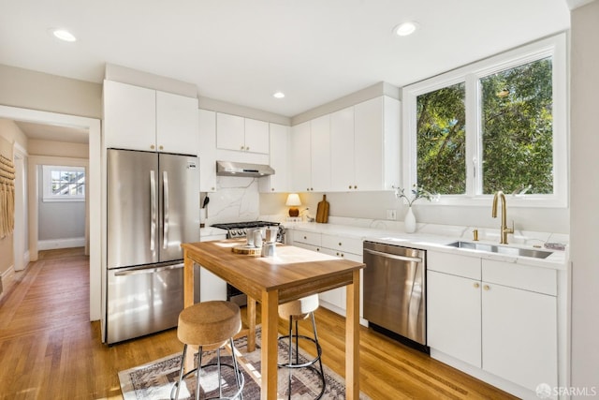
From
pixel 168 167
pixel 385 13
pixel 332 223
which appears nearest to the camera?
pixel 385 13

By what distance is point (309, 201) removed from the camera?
4453mm

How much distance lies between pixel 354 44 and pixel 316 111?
1.58 m

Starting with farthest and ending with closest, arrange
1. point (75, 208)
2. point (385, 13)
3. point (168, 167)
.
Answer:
point (75, 208) → point (168, 167) → point (385, 13)

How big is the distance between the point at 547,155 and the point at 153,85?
354cm

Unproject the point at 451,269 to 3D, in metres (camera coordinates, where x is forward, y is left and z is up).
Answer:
(2.18, -1.15, -0.52)

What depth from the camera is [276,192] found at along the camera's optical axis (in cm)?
427

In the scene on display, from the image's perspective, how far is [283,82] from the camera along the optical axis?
3.07 meters

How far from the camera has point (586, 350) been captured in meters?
1.46

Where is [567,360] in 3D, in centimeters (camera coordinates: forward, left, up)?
(154, -143, -85)

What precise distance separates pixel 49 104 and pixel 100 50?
0.97 metres

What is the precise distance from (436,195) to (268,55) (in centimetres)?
210

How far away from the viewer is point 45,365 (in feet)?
7.32

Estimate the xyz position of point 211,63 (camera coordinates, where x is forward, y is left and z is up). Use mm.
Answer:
(2623, 807, 1247)

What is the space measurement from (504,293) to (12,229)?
6.37m

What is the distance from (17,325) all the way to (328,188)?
360cm

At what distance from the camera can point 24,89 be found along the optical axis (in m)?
2.70

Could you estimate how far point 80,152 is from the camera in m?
6.17

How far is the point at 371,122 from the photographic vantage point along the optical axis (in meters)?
3.14

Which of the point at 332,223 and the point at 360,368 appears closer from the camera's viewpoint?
the point at 360,368

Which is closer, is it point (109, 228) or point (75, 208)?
point (109, 228)

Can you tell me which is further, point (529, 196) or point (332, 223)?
point (332, 223)

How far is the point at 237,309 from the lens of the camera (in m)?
1.70
